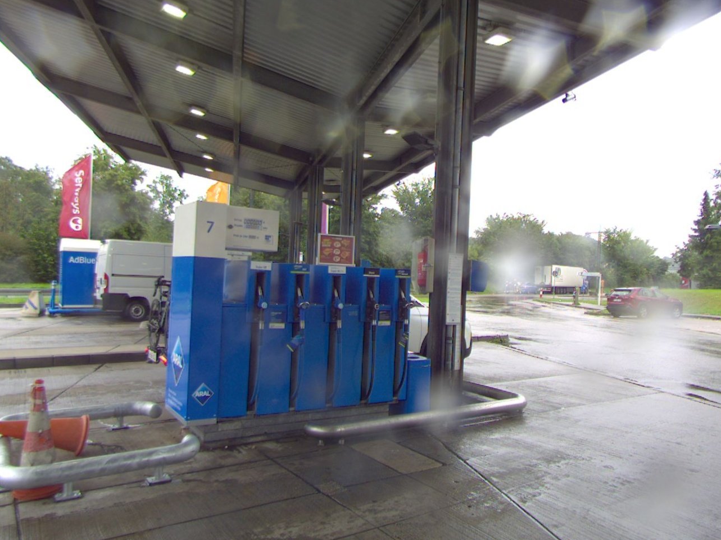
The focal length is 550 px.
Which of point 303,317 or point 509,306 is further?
point 509,306

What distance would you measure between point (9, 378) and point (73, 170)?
21564mm

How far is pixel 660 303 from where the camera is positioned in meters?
30.6

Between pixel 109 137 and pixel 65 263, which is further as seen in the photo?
pixel 109 137

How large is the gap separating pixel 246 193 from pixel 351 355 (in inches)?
1847

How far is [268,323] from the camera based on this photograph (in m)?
4.98

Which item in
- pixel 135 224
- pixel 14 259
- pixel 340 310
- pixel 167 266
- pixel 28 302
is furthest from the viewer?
pixel 135 224

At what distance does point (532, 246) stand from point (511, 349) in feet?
225

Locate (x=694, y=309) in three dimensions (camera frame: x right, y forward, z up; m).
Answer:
(19.26, 32.11, -2.21)

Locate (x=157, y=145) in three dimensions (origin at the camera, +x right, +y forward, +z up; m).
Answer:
(-7.52, 20.49, 4.44)

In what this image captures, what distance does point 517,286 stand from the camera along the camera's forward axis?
70.0m

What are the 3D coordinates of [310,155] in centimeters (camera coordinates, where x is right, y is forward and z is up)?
(-160, 1771, 353)

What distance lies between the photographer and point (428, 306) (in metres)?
6.41

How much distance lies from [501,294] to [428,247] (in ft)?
217

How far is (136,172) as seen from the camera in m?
44.6

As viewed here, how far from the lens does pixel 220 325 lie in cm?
473

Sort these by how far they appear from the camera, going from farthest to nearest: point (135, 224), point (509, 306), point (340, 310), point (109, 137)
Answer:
point (509, 306) > point (135, 224) > point (109, 137) > point (340, 310)

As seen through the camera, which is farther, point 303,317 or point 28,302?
point 28,302

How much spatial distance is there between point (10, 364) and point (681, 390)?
9.50m

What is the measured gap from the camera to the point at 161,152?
2076 centimetres

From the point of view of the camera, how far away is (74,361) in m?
8.51

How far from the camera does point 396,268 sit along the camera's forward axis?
574 centimetres

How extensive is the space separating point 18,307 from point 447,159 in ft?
55.7
